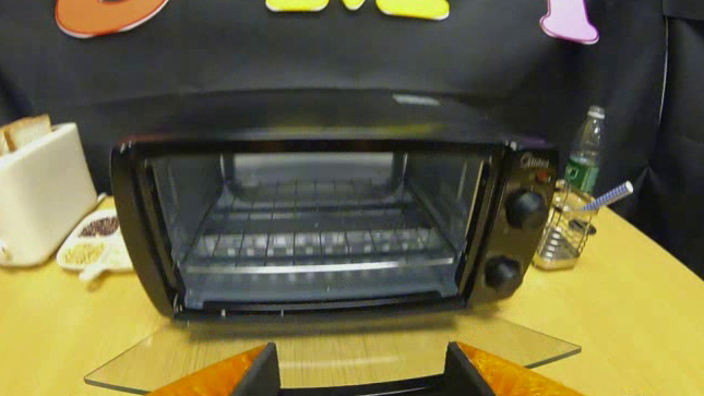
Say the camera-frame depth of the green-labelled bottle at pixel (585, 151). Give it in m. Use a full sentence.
In camera coordinates, the green-labelled bottle at pixel (585, 151) has a depth of 0.457 metres.
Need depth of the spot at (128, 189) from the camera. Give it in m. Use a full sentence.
From where the picture was taken, the spot at (128, 189) is about 0.201 metres away.
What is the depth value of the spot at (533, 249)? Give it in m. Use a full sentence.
From the viewpoint of this photo, the spot at (533, 249) is 0.269 metres away.
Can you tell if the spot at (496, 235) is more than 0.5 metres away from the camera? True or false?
False
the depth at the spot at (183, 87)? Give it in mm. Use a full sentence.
In this image, the depth of the spot at (183, 87) is roughly 522 millimetres.
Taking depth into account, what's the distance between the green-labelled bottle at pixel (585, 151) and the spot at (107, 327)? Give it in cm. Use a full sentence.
The segment joining the green-labelled bottle at pixel (585, 151) and the spot at (107, 327) has a length of 67.5 centimetres.
